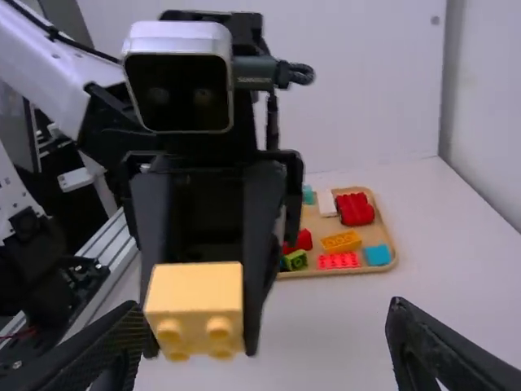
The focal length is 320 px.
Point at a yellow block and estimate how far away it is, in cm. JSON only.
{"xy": [192, 309], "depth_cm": 10.2}
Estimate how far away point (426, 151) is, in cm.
78.2
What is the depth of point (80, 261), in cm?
55.1
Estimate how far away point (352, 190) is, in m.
0.71
